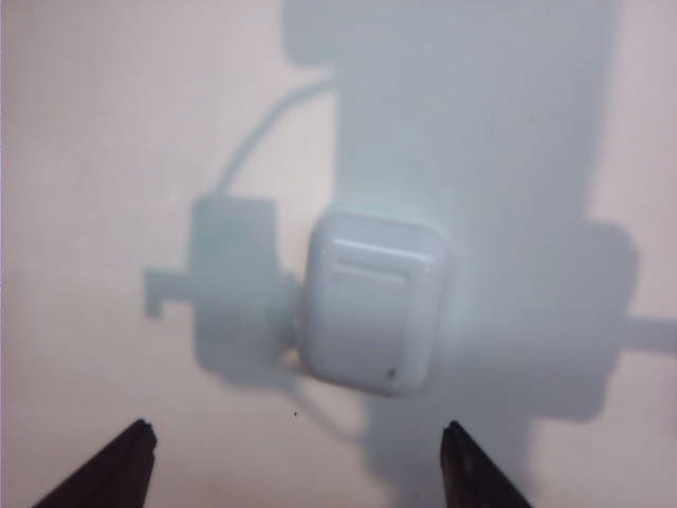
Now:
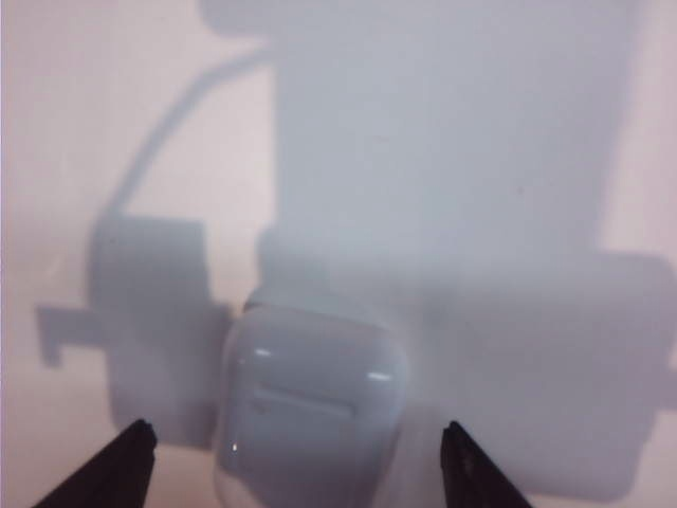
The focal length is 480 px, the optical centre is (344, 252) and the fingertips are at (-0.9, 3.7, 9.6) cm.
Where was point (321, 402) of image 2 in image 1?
[383, 273]
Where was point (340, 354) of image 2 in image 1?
[396, 240]
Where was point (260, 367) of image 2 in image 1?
[338, 248]
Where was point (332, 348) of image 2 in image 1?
[391, 236]
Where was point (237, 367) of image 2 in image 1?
[320, 252]
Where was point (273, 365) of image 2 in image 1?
[347, 247]
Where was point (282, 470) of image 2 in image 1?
[354, 329]
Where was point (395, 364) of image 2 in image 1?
[437, 253]
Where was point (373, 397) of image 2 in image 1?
[422, 270]
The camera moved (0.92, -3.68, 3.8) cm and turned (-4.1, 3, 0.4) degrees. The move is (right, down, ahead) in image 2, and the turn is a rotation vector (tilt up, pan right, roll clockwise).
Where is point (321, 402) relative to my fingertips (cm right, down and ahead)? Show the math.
In image 1: (383, 273)
Lens distortion: small
Without the rotation = (383, 273) rotated by (4.1, -3, -0.4) degrees = (358, 238)
Parallax in y = 238 - 402 = -164 px
Pixels from centre = 238 - 252 = -14 px
Depth = (focal length * move down - pixels from centre * move ahead) / parallax = (480 * (-3.68) - (-14) * 3.8) / (-164) = (-1766.4 - (-53.2)) / (-164) = -1713.2 / (-164) = 10.4 cm
Right of the camera = (x - centre x) * depth / focal length = (321 - 344) * 10.4 / 480 = -0.5 cm
Down from the camera = (y - centre y) * depth / focal length = (402 - 252) * 10.4 / 480 = 3.2 cm
From the fingertips = (right, down, depth) - fingertips = (-0.5, 3.2, 10.4) - (-0.9, 3.7, 9.6) = (0.4, -0.5, 0.8) cm
Between the fingers? maybe
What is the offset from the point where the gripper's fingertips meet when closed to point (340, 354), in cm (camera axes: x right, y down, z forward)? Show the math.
In image 1: (396, 240)
Lens distortion: small
Without the rotation = (396, 240) rotated by (4.1, -3, -0.4) degrees = (371, 205)
Parallax in y = 205 - 354 = -149 px
Pixels from centre = 205 - 252 = -47 px
Depth = (focal length * move down - pixels from centre * move ahead) / parallax = (480 * (-3.68) - (-47) * 3.8) / (-149) = (-1766.4 - (-178.6)) / (-149) = -1587.8 / (-149) = 10.7 cm
Right of the camera = (x - centre x) * depth / focal length = (340 - 344) * 10.7 / 480 = -0.1 cm
Down from the camera = (y - centre y) * depth / focal length = (354 - 252) * 10.7 / 480 = 2.3 cm
From the fingertips = (right, down, depth) - fingertips = (-0.1, 2.3, 10.7) - (-0.9, 3.7, 9.6) = (0.8, -1.4, 1.1) cm
Between the fingers? no
